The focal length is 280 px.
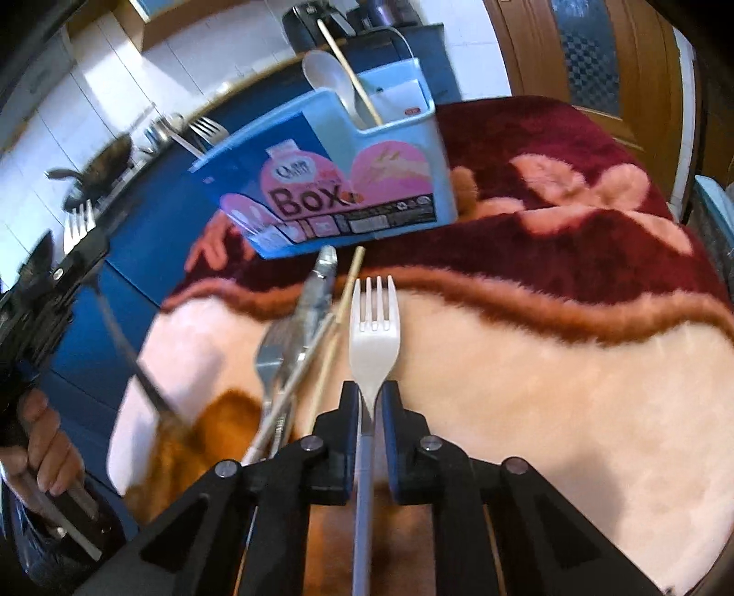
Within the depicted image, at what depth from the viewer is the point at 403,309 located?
15.7cm

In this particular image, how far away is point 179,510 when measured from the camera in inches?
1.83

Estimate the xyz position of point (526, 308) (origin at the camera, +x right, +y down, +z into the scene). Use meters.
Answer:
(0.081, -0.005, 0.127)

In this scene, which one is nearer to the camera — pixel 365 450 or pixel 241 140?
pixel 365 450

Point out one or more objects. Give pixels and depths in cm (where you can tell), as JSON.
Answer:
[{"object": "white spoon", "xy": [328, 75]}, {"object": "light-blue plastic box", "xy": [404, 151], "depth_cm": 14.6}, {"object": "white plastic fork", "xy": [373, 329], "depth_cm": 14.5}]

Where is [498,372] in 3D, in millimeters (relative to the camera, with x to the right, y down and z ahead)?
(60, 25, 117)

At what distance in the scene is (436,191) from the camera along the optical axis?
0.170 m

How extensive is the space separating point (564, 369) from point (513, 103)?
0.396m

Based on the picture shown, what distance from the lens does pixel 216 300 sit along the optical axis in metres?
0.250

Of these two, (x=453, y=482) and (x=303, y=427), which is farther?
(x=303, y=427)

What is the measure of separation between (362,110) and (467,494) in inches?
8.74

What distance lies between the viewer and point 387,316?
6.01 inches

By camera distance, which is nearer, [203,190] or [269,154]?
[269,154]

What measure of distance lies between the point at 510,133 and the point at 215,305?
356 millimetres

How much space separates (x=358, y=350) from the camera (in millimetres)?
141

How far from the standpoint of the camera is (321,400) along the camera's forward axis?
147 mm

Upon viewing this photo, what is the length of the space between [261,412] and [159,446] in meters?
0.132

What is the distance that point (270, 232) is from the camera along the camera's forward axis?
217 mm
